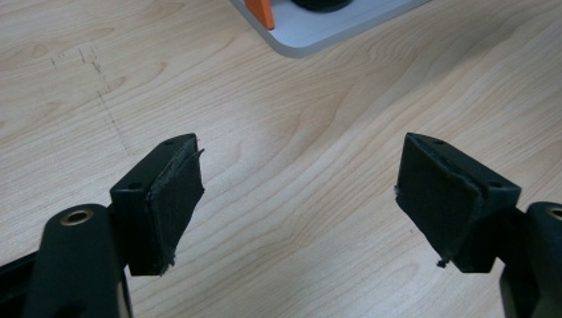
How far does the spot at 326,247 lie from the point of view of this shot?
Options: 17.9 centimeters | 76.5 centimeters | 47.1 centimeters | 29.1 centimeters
17.9 centimeters
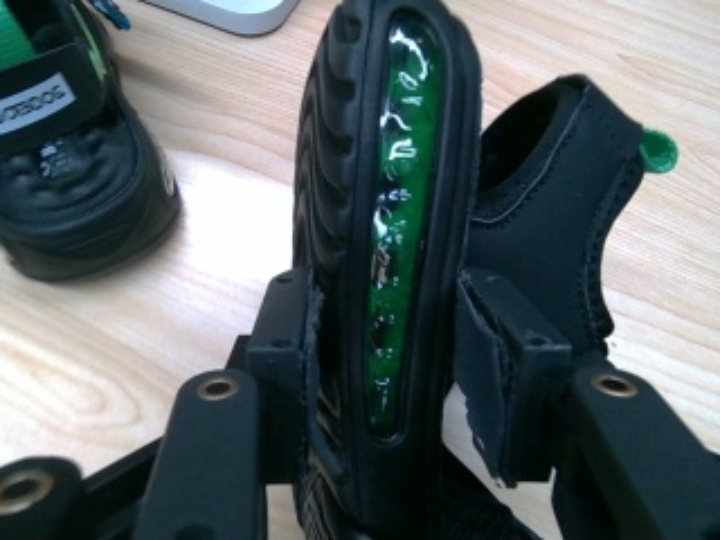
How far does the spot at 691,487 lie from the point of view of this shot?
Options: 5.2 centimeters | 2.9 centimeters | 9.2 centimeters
5.2 centimeters
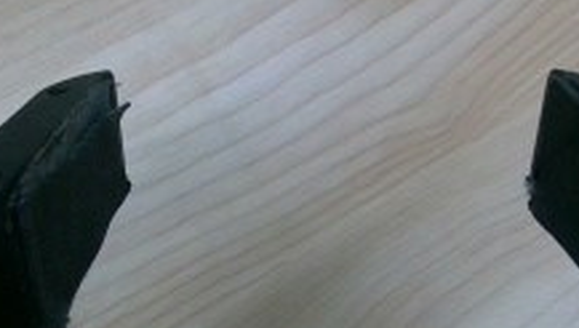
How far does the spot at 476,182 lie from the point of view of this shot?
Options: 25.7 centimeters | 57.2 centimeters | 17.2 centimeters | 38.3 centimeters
17.2 centimeters
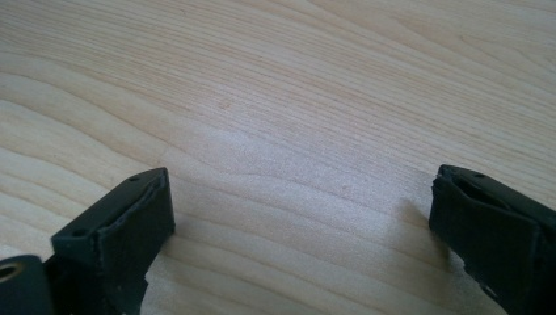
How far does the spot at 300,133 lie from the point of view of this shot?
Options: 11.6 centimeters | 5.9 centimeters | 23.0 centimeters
11.6 centimeters
